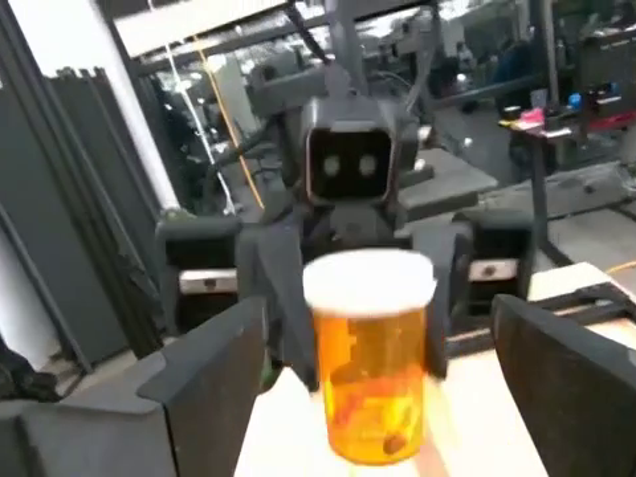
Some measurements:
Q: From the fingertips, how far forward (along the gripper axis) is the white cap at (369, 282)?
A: 1.4 inches.
